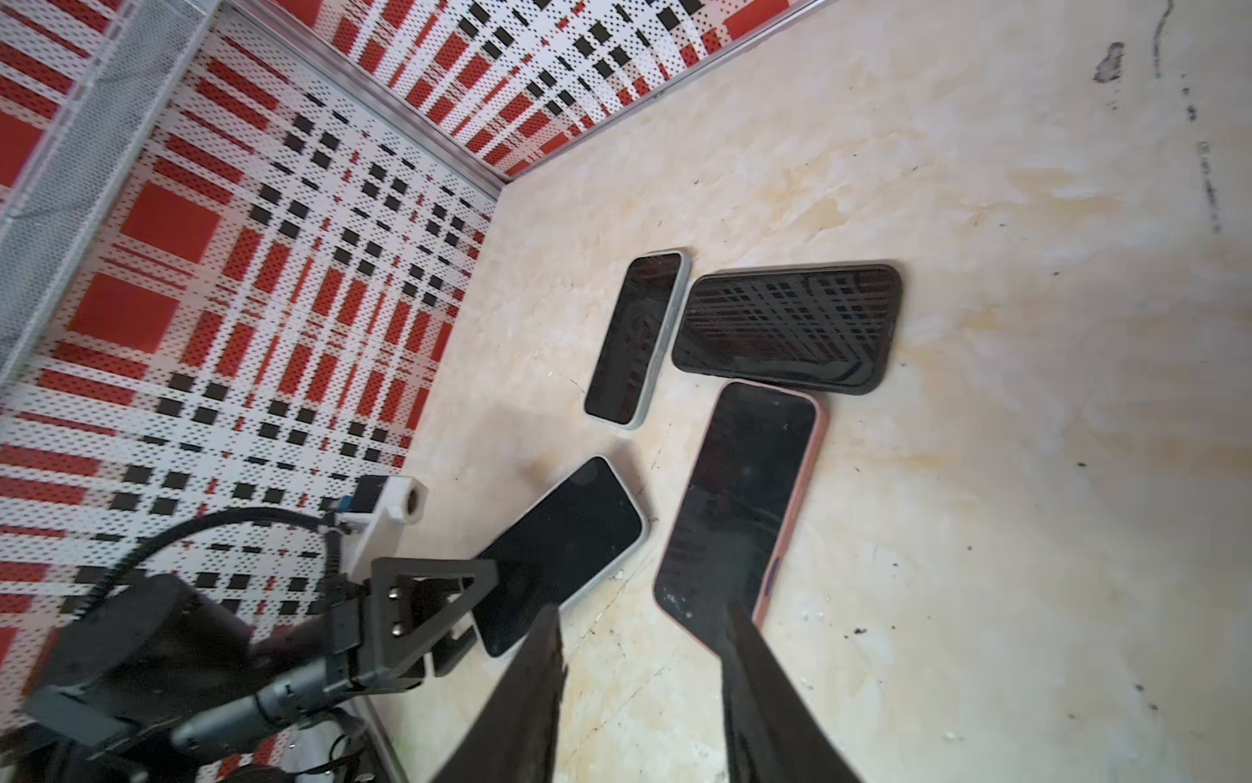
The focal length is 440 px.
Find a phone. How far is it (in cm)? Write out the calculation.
Location: (767, 425)
Edges: (683, 498), (790, 533)
Apparent size = √((790 − 683)² + (533 − 498)²) = 113 px
Real size ≈ 7.1 cm
Depth = focal length × real size / apparent size = 440 × 7.1 / 113 = 27.6 cm
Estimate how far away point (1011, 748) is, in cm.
16.7
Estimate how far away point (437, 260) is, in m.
0.764
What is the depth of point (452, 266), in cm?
78.2
